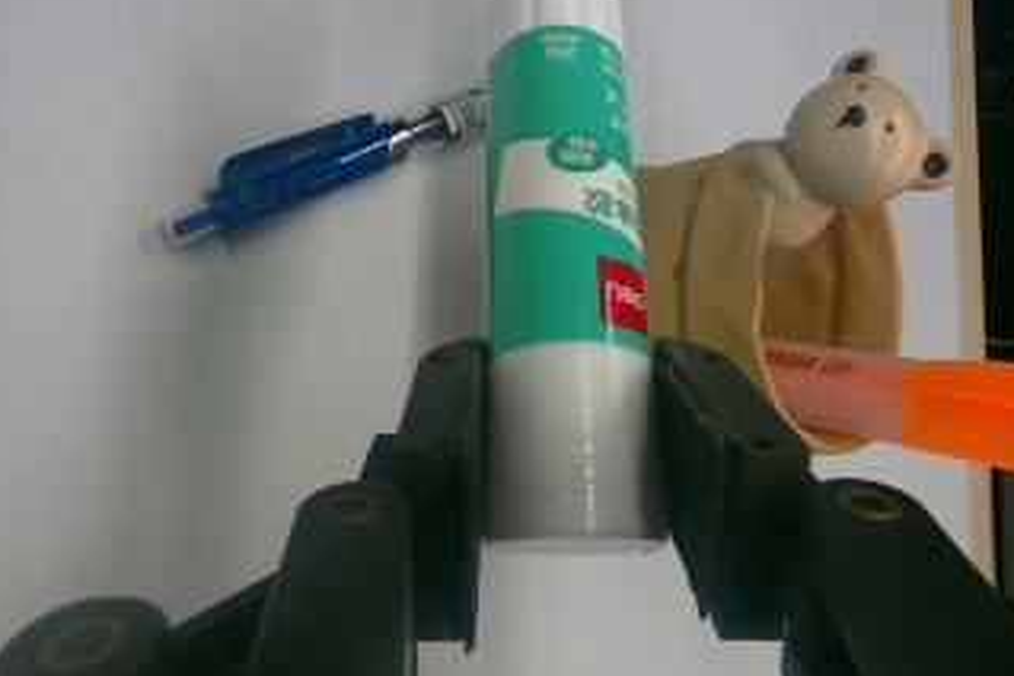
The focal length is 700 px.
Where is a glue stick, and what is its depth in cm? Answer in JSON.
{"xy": [569, 457], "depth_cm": 7.7}
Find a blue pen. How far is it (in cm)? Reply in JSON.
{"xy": [294, 170], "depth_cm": 15.6}
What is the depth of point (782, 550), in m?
0.066
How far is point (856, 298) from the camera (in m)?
0.188
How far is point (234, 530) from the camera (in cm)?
15.2
